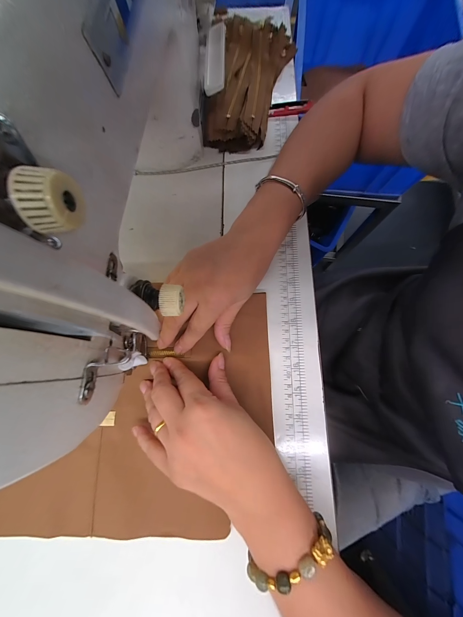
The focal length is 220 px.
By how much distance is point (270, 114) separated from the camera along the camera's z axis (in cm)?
33.9

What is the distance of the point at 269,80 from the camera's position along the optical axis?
35.0 centimetres

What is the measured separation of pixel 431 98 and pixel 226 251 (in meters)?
0.225

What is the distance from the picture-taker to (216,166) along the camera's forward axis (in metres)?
0.315

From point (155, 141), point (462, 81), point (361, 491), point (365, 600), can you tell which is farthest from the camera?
point (361, 491)

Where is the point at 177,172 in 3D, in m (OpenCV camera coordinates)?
(-0.077, -0.192, 0.315)

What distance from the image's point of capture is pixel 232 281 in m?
0.206

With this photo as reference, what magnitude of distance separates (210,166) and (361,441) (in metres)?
0.468

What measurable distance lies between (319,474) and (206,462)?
12.7 cm

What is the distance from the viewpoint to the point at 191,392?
0.194 metres

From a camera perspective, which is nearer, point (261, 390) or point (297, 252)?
point (261, 390)

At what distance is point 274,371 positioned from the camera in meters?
0.250

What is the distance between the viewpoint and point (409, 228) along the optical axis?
947 millimetres

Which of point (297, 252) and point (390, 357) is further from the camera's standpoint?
point (390, 357)

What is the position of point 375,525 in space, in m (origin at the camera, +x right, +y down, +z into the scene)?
(0.221, 0.334, 0.342)

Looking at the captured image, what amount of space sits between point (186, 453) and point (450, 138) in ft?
1.146

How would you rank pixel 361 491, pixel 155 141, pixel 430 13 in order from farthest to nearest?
pixel 430 13 → pixel 361 491 → pixel 155 141

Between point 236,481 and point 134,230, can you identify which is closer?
point 236,481

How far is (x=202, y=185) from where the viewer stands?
0.312m

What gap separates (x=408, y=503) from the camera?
1.155ft

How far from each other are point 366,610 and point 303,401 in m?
0.137

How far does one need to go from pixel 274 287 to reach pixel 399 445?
316 mm

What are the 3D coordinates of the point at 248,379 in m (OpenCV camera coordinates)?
(0.019, 0.078, 0.246)
